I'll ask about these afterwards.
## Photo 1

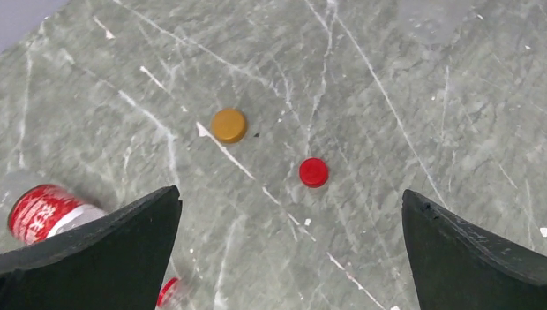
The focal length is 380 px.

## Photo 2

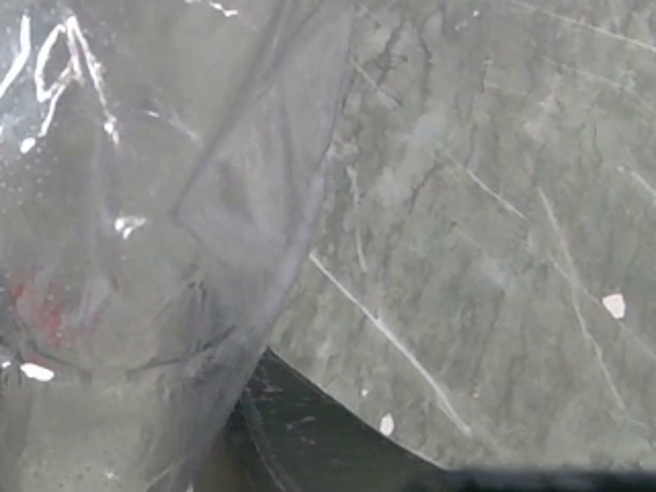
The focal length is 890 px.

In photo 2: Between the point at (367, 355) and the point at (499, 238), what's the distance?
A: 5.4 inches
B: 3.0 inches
B
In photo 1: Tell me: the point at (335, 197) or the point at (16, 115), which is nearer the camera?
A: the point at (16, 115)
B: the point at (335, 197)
B
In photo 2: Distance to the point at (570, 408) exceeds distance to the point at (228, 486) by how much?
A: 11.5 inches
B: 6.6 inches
A
